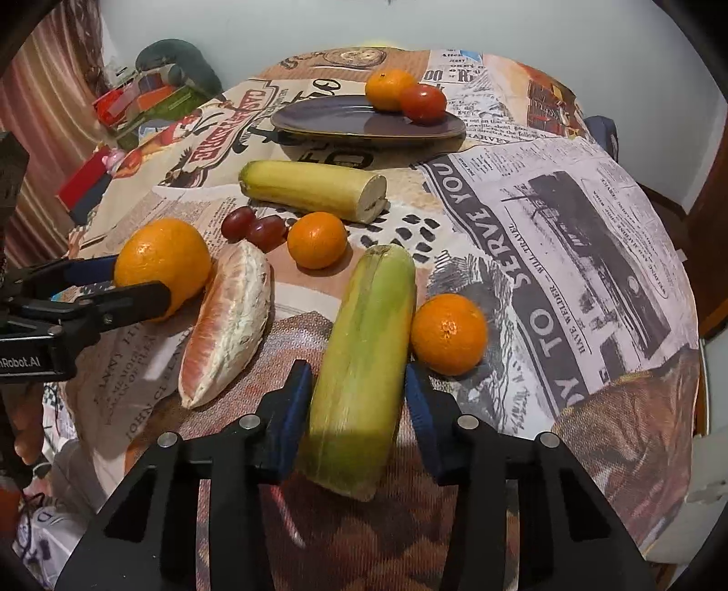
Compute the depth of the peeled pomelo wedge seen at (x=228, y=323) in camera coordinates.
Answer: Approximately 124 mm
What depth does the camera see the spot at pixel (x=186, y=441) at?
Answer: Approximately 67 mm
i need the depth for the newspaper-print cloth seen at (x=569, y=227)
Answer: Approximately 159 mm
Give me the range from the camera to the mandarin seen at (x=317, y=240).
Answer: Approximately 145 mm
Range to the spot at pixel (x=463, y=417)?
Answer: Approximately 77 mm
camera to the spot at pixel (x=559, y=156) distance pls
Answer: Approximately 197 mm
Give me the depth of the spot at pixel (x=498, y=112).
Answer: Approximately 258 mm
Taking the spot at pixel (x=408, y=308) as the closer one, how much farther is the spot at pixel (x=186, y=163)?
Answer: Approximately 133 mm
